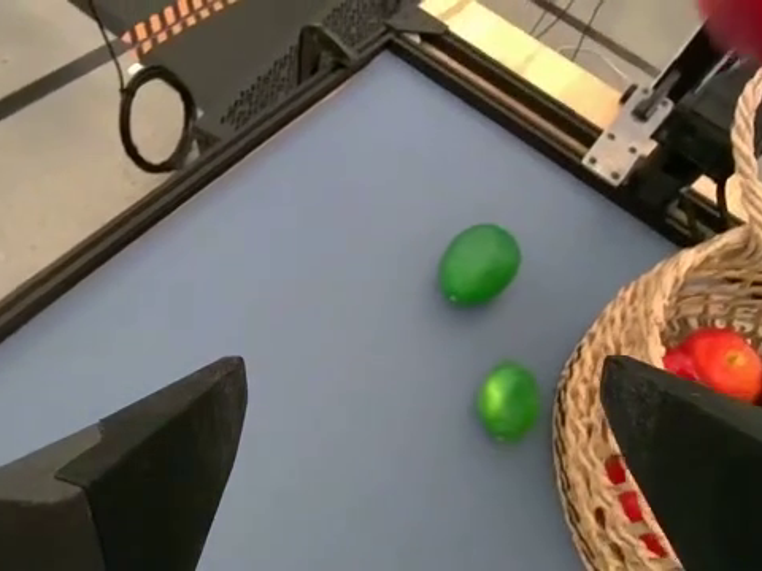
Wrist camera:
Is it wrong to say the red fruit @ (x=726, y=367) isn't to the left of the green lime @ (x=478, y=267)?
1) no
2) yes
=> 1) no
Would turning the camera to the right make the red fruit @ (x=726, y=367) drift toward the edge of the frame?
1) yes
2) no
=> 2) no
